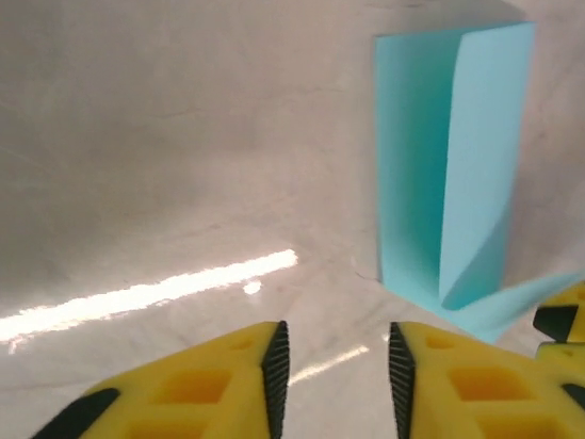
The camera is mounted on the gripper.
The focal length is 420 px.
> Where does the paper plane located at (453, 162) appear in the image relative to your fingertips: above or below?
above
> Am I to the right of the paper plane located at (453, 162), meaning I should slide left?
no
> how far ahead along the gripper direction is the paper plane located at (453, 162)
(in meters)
0.102
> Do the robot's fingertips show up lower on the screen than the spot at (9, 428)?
no
